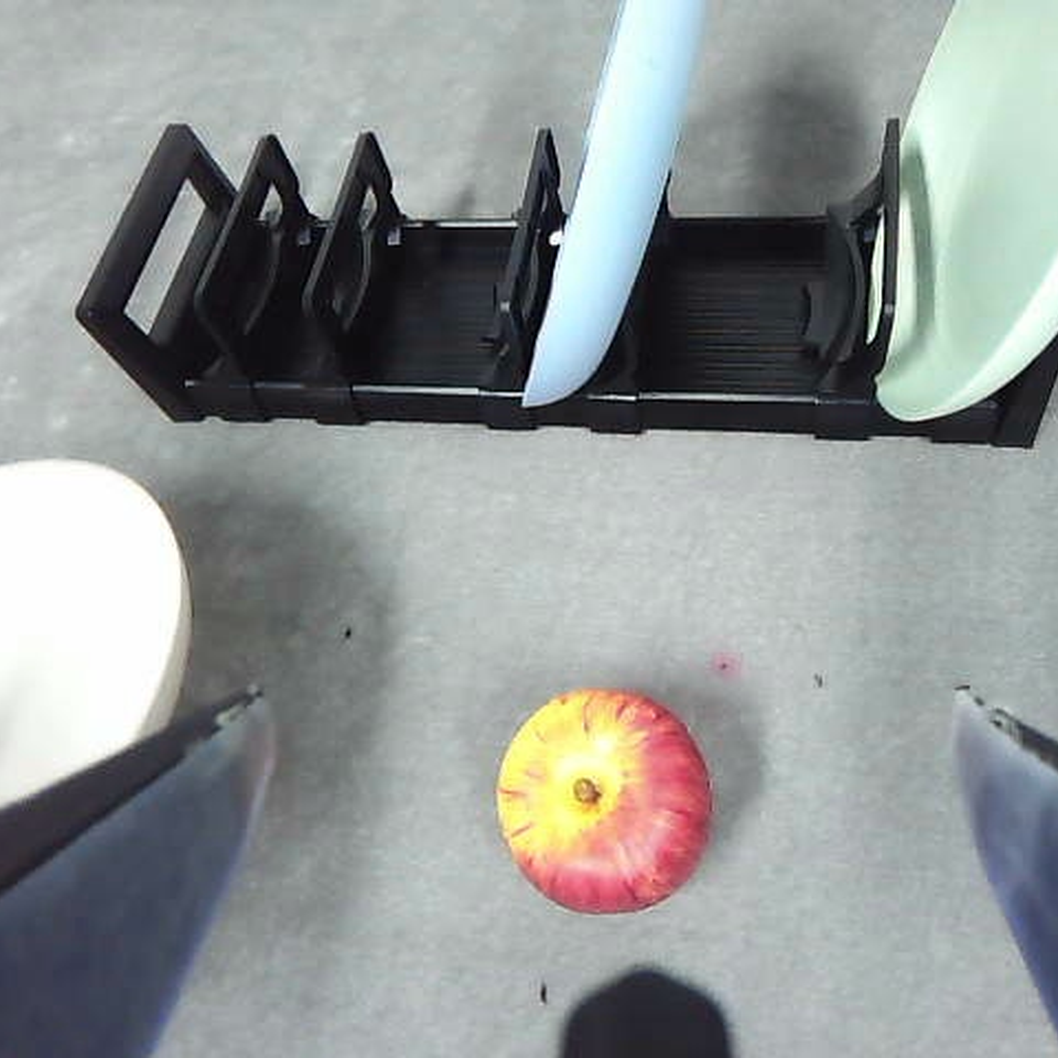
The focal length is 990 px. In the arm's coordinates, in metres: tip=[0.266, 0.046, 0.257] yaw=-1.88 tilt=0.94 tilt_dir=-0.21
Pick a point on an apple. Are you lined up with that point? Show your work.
Apple: at (600, 801)
Spot straight below the gripper: (721, 980)
Offset right in the image ≈ -0.034 m
Offset up in the image ≈ 0.044 m
Image right, in the arm's axes = (cos(yaw), sin(yaw)) = (cos(-1.88), sin(-1.88)) = (-0.304, -0.953)
Image up, in the arm's axes = (-sin(yaw), cos(yaw)) = (0.953, -0.304)
Move = offset right × image right + offset up × image up = -0.034 × (-0.304, -0.953) + 0.044 × (0.953, -0.304) = (0.052, 0.019) m
New position = tip + move = (0.266, 0.046) + (0.052, 0.019) = (0.318, 0.065) m
Distance to move = √(0.052² + 0.019²) = 0.055 m
Lined up (within 0.02 m)? 0.055 ≥ 0.02, so no
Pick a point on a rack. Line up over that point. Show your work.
Rack: at (444, 331)
Spot straight below the gripper: (721, 980)
Offset right in the image ≈ -0.121 m
Offset up in the image ≈ 0.287 m
Image right, in the arm's axes = (cos(yaw), sin(yaw)) = (cos(-1.88), sin(-1.88)) = (-0.304, -0.953)
Image up, in the arm's axes = (-sin(yaw), cos(yaw)) = (0.953, -0.304)
Move = offset right × image right + offset up × image up = -0.121 × (-0.304, -0.953) + 0.287 × (0.953, -0.304) = (0.310, 0.028) m
New position = tip + move = (0.266, 0.046) + (0.310, 0.028) = (0.576, 0.074) m
Distance to move = √(0.310² + 0.028²) = 0.311 m
Lined up before moving (within 0.02 m)? 0.311 ≥ 0.02, so no
